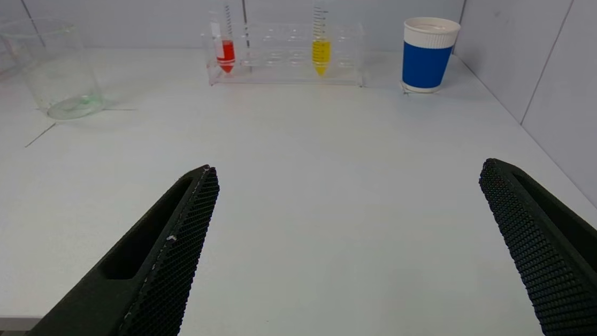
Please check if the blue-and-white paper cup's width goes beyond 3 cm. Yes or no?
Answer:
Yes.
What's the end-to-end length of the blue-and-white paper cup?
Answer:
Physically, the blue-and-white paper cup is about 11.0 cm in length.
